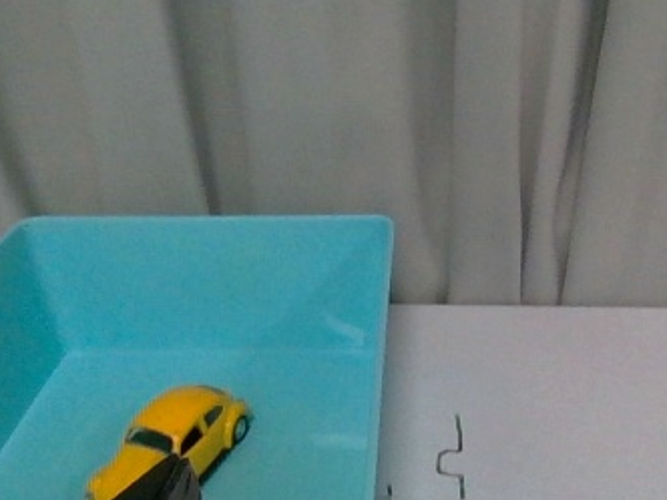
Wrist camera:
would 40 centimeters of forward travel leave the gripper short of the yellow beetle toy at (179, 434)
no
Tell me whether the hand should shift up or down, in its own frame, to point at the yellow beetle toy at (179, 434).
It's down in the gripper's frame.
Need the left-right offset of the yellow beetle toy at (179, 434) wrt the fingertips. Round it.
Should be 5 inches left.
